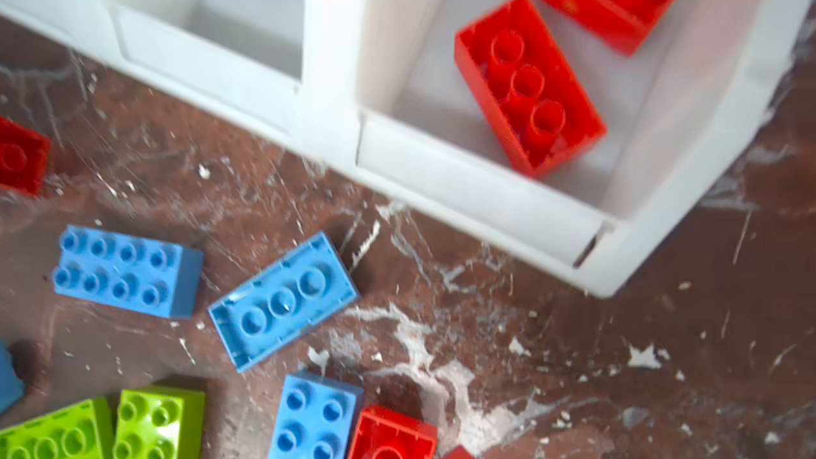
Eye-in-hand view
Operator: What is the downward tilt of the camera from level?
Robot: About 78 deg.
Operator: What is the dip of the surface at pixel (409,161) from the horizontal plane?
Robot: About 42 deg.
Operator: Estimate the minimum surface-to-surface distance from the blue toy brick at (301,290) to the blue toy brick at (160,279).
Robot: About 1.1 centimeters.
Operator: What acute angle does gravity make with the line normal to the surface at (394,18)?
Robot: About 89 deg.
